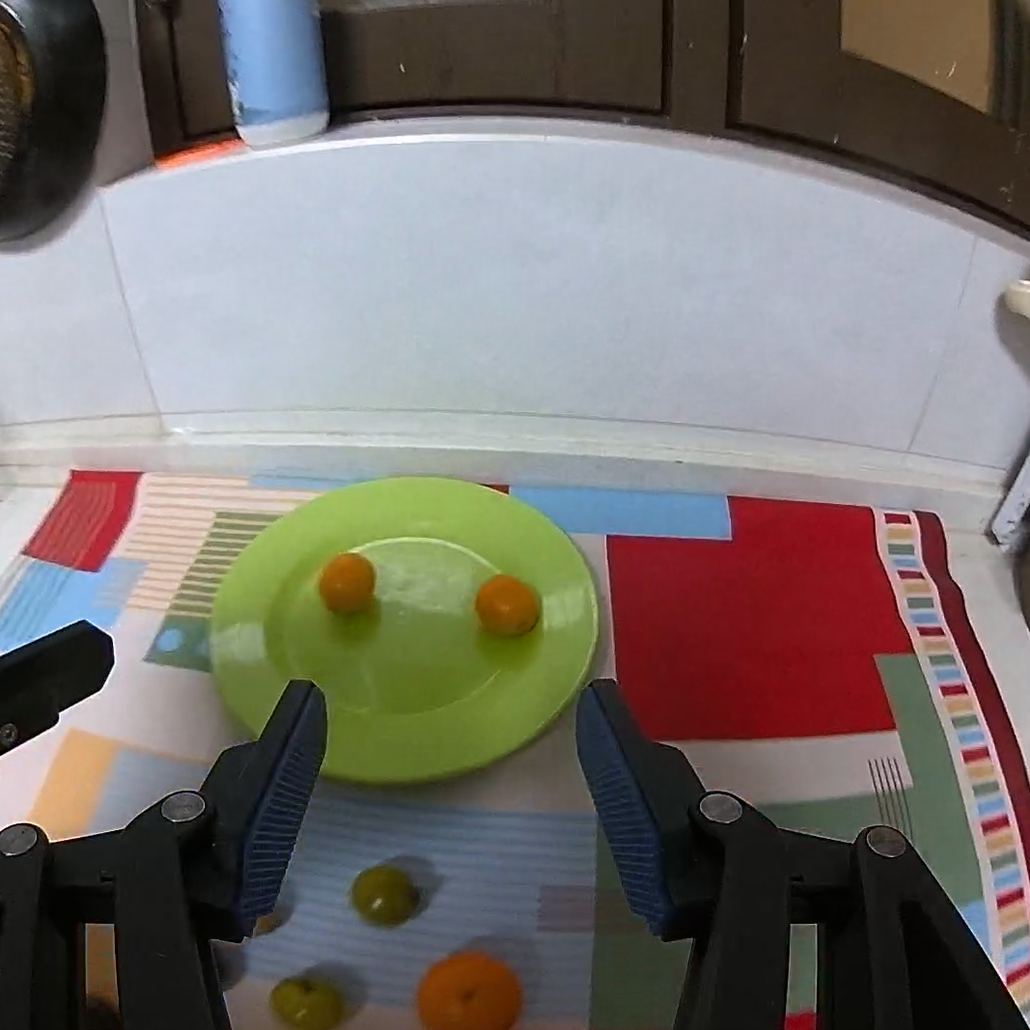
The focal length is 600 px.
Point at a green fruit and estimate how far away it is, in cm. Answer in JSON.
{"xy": [306, 1004], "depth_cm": 16.8}
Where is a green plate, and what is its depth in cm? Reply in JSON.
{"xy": [430, 695], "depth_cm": 29.9}
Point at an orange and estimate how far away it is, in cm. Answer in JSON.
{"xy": [467, 995], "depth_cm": 16.5}
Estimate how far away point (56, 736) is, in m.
0.278
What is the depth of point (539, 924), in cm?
21.3
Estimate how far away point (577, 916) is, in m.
0.214
